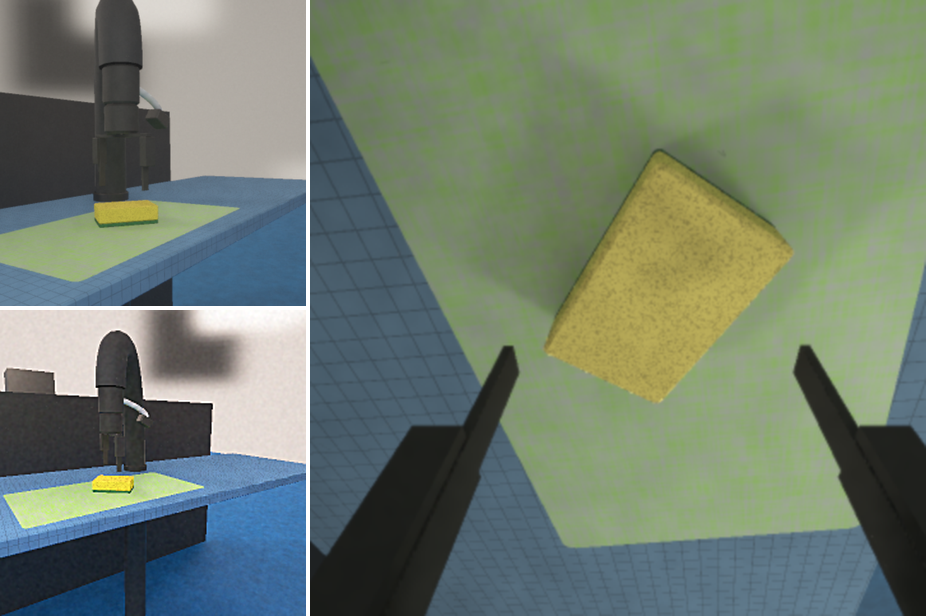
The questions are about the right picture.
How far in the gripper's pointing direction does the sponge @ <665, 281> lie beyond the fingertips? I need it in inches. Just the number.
1.2
